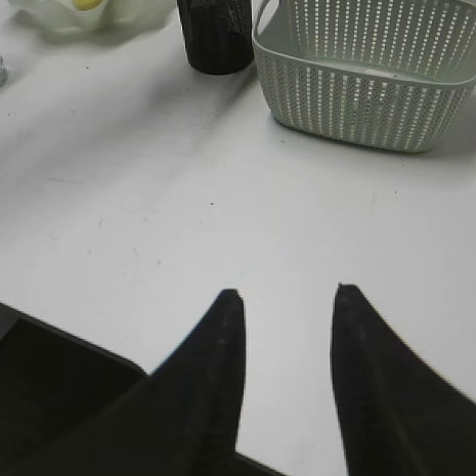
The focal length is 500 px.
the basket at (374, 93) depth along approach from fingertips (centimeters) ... 32.6
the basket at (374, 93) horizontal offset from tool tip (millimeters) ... right: 76
